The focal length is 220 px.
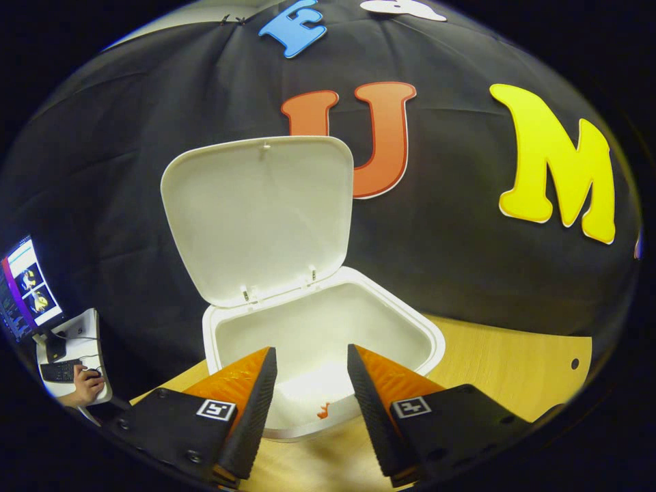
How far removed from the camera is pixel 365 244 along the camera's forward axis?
0.518m

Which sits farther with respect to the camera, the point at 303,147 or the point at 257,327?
the point at 257,327

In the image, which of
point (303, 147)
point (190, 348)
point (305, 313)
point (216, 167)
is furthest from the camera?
point (190, 348)

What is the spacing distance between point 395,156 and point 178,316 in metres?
0.913

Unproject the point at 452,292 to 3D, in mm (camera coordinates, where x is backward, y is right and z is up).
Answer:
(-452, 300, -121)

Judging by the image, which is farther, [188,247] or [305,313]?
[305,313]

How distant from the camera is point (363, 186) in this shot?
45.8 centimetres

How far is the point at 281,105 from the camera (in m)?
0.467

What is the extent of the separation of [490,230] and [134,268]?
3.287 feet

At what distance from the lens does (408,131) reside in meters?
0.359

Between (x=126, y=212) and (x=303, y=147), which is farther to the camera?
(x=126, y=212)

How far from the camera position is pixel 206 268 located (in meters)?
0.208

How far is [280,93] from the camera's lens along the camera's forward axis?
452 millimetres

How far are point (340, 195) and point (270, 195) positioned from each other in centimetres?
9.0

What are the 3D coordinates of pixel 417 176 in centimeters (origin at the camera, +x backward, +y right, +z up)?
(-38.9, 18.0, 15.6)

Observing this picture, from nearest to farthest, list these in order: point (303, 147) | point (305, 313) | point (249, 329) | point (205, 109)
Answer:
point (303, 147), point (249, 329), point (305, 313), point (205, 109)

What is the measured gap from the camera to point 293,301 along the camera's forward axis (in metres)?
0.272

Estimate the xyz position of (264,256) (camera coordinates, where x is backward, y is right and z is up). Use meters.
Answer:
(-0.243, -0.072, -0.014)

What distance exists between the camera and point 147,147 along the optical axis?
14.45 inches

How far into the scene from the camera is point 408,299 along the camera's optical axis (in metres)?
0.527

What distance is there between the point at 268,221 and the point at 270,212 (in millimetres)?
10

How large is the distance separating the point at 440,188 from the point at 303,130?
1.167ft

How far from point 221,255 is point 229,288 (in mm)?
49
